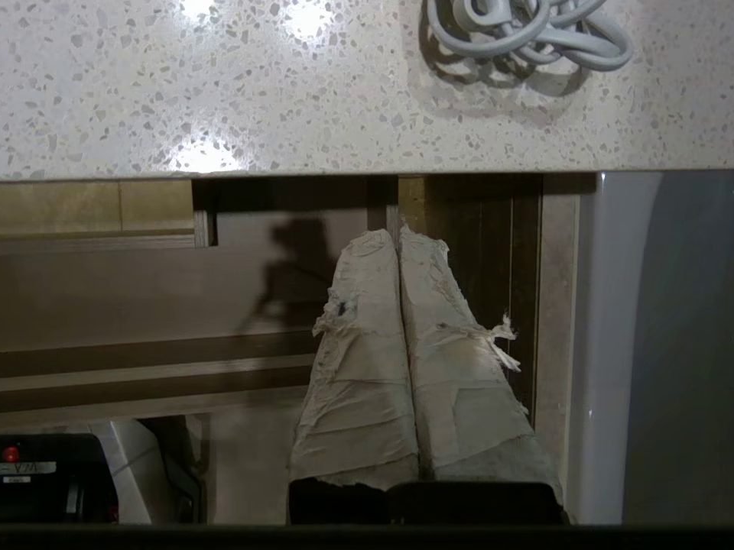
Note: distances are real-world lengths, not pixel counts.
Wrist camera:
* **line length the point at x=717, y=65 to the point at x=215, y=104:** 26.8 cm
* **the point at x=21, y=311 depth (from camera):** 69.3 cm
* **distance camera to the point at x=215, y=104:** 21.6 cm
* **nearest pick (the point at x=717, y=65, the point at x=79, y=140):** the point at x=79, y=140
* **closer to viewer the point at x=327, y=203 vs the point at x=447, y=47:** the point at x=447, y=47
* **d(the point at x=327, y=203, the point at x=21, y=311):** 48.2 cm
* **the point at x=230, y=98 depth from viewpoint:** 21.7 cm
